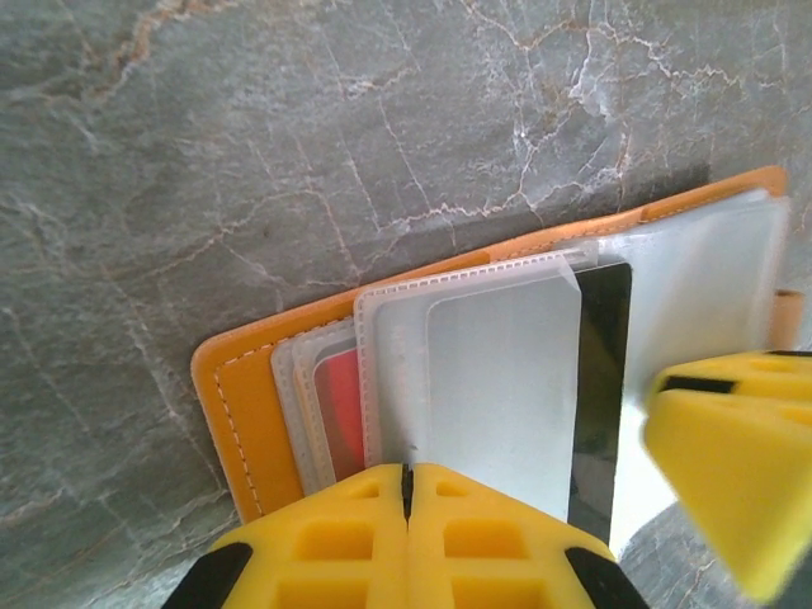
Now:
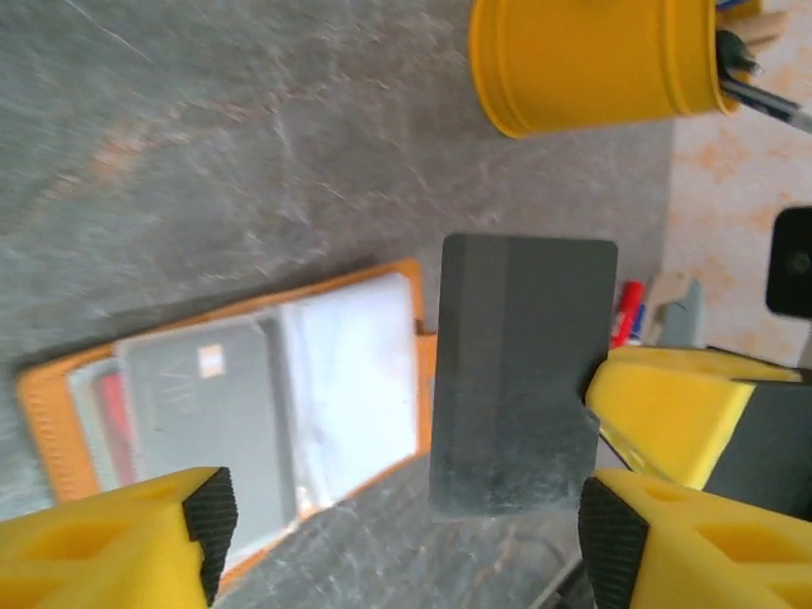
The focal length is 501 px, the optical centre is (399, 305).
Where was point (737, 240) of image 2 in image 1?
out of view
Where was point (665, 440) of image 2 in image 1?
out of view
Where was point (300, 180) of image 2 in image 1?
[611, 29]
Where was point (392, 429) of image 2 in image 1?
hidden
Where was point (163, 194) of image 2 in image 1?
[383, 31]
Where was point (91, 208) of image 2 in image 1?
[248, 48]
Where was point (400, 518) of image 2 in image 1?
[634, 574]
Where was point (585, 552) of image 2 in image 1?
on the gripper
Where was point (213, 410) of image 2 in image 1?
[437, 455]
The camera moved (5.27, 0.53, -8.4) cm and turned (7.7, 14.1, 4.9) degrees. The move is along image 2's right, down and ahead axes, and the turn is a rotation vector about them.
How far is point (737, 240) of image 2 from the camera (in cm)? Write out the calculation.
Same point in image 1: out of view, so can't triangulate
Estimated depth ≈ 54.5 cm
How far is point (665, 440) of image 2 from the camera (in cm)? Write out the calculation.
Same point in image 1: out of view, so can't triangulate
Estimated depth ≈ 13.6 cm
